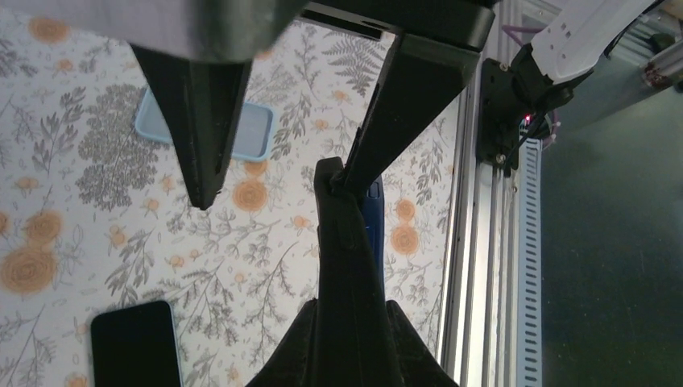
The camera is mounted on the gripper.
Operator: Depth of pixel column 478, row 151 from the viewer? [centimetres] Number only.
Robot: 52.5
Operator: Between pixel column 334, row 210 and pixel column 507, row 297, how far is it? [centimetres] Number only.
Robot: 44.6
Operator: Give the 3D distance separating pixel column 337, row 233 and pixel column 391, row 132. [centimetres] Number only.
Robot: 3.2
Operator: In the actual world, pixel column 536, row 18 is how far from pixel column 396, row 289? [centimetres] Number only.
Robot: 61.5
Operator: How far is pixel column 396, row 289 from me, looking through this camera? [centimetres] Number only.
Robot: 43.0
Operator: depth of pixel column 391, row 132
[centimetres] Number only.
Robot: 9.7
